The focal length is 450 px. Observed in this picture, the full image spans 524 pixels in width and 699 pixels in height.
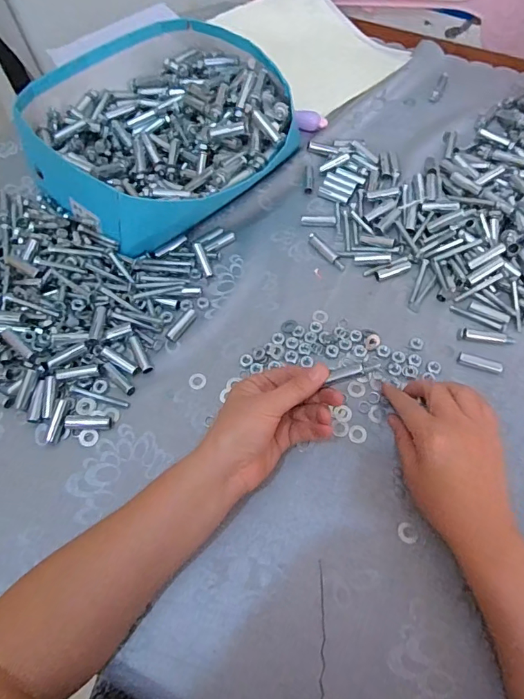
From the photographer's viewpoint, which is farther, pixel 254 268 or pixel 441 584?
pixel 254 268

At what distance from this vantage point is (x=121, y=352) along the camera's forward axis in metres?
0.451

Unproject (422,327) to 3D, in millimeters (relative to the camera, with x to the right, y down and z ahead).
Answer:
(163, -23, 460)

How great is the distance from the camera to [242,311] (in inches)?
18.73

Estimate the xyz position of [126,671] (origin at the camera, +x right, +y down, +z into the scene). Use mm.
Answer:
(-99, 236, 332)

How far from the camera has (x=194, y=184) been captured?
0.496 meters

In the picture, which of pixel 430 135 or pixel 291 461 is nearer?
pixel 291 461

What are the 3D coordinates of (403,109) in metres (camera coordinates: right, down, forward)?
(0.192, -0.326, 0.617)

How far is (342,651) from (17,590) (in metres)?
0.236

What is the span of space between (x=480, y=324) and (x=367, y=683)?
0.329m

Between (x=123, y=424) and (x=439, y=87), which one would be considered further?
(x=439, y=87)

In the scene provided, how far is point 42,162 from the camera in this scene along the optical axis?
50.0 cm

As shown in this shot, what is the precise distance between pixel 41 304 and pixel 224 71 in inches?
14.16

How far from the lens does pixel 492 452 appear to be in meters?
0.348

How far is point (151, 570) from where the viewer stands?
0.315m

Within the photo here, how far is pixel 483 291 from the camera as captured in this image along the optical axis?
18.57 inches

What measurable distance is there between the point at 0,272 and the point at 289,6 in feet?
1.979

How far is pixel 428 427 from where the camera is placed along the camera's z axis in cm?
35.9

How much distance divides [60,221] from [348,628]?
470mm

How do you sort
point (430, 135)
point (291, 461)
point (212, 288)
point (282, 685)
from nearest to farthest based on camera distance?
1. point (282, 685)
2. point (291, 461)
3. point (212, 288)
4. point (430, 135)

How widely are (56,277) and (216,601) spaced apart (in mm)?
342

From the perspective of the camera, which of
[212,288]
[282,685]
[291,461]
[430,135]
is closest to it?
[282,685]

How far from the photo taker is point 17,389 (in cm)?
42.7
